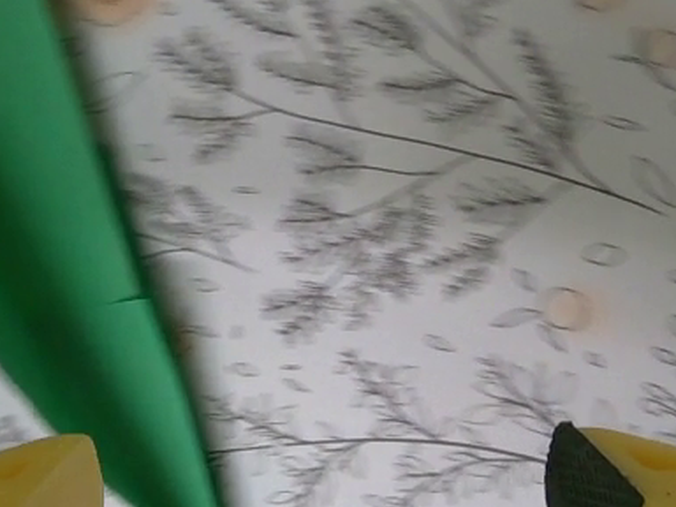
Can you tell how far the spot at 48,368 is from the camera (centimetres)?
It's 19.0 cm away.
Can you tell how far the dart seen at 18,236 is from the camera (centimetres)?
It's 18.6 cm away.
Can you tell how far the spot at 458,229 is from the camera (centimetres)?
It's 15.0 cm away.
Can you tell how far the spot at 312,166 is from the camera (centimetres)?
It's 16.0 cm away.
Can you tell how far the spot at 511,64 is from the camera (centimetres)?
It's 14.1 cm away.
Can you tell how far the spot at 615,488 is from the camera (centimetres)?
It's 7.8 cm away.
